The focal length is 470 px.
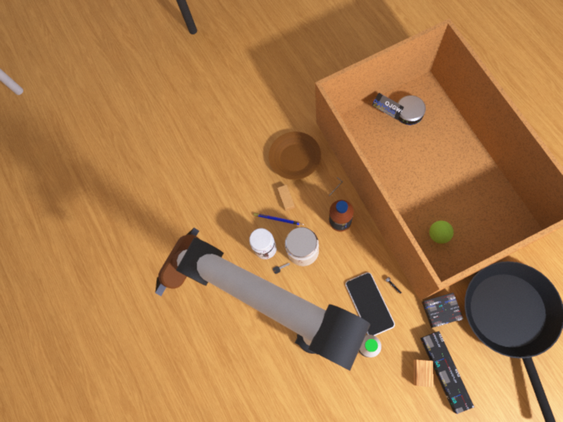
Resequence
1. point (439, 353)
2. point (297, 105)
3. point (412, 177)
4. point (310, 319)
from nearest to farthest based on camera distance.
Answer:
point (310, 319) → point (439, 353) → point (412, 177) → point (297, 105)

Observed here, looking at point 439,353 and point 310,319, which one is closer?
point 310,319

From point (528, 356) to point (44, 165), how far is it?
1.465 meters

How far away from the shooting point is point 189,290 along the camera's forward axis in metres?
1.310

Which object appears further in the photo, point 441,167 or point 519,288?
point 441,167

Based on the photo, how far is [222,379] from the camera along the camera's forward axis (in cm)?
123.2

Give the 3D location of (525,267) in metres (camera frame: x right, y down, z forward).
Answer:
(0.629, 0.146, 1.213)

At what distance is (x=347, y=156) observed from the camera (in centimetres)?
126.5

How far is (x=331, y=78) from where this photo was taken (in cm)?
122.3

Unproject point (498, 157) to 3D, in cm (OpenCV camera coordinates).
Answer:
(60.6, -15.0, 131.3)

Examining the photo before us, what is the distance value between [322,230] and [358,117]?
14.49 inches

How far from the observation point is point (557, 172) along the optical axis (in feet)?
3.627

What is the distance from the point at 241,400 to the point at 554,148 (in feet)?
3.656

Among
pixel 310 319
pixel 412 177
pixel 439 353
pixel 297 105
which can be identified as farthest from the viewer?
pixel 297 105

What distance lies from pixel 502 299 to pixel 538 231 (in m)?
0.217

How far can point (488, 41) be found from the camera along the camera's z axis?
146.6 centimetres

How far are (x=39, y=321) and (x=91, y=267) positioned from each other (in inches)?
7.94

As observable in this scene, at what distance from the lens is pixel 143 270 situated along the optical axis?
4.394 ft

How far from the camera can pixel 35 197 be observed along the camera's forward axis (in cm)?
143.8

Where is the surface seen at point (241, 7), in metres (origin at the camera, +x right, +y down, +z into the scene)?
(-0.136, -0.687, 1.586)

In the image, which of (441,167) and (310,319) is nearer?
(310,319)

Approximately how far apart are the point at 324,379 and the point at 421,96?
86.8cm

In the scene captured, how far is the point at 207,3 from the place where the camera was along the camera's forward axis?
63.07 inches
